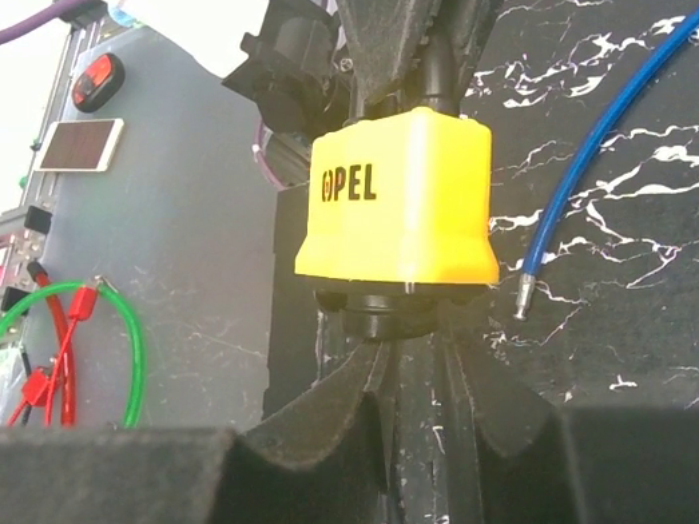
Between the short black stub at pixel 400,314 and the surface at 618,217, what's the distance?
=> 0.310 m
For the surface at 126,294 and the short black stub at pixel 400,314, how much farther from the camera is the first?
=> 0.530 m
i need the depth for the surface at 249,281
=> 0.554 m
